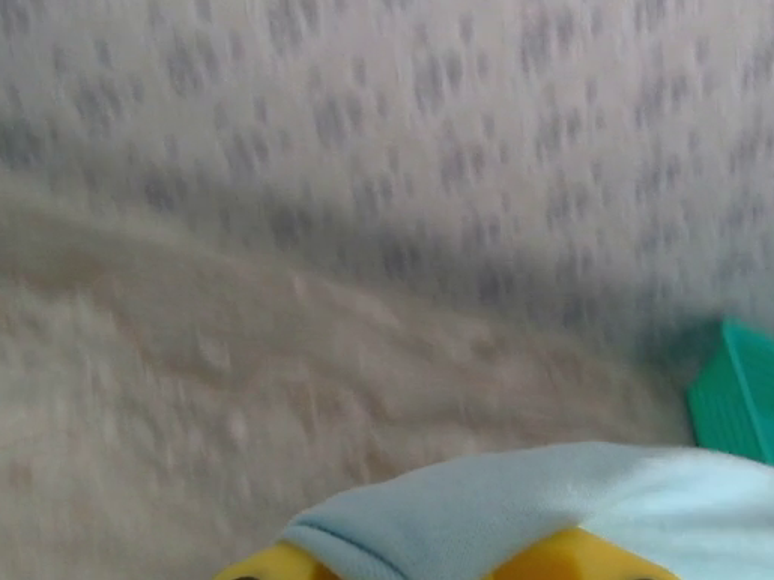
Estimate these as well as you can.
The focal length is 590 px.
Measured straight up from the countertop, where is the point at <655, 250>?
154 mm

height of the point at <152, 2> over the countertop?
198 mm

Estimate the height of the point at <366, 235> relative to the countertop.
52 mm

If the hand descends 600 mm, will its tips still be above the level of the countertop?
no

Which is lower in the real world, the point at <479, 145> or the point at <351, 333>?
the point at <351, 333>

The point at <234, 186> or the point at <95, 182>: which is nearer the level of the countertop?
the point at <95, 182>

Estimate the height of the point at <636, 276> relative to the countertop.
114 mm

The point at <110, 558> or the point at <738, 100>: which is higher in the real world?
the point at <738, 100>

